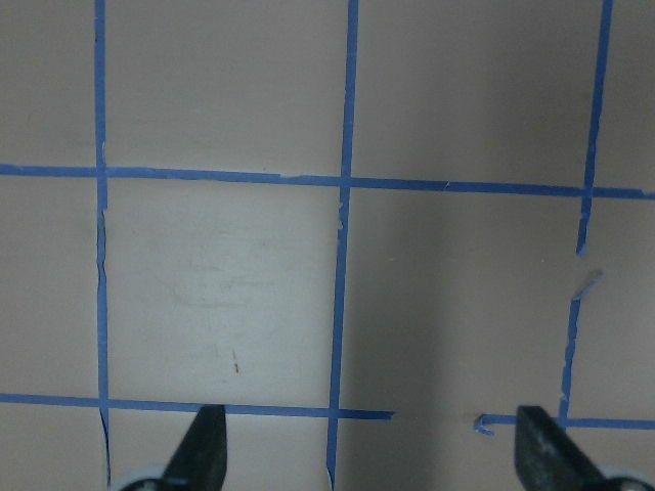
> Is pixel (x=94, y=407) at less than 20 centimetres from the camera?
no
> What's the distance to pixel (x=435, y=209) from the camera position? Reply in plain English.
Roughly 47.5 centimetres.
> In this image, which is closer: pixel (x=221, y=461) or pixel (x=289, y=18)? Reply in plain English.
Pixel (x=221, y=461) sits closer.
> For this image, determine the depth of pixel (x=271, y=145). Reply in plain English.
Close to 46.8 centimetres.
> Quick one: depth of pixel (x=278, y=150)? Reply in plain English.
It's 46.8 centimetres away.
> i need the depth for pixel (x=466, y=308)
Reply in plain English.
Close to 48.6 centimetres.
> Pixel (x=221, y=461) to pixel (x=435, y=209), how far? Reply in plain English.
My estimate is 37.6 centimetres.
